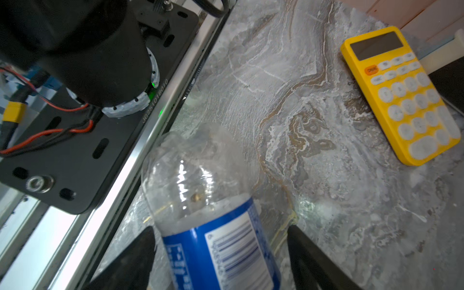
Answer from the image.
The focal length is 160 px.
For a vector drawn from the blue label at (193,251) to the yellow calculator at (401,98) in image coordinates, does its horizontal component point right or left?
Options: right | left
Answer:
right
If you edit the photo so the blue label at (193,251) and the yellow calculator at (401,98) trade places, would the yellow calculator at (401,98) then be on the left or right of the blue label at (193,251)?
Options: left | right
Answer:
left
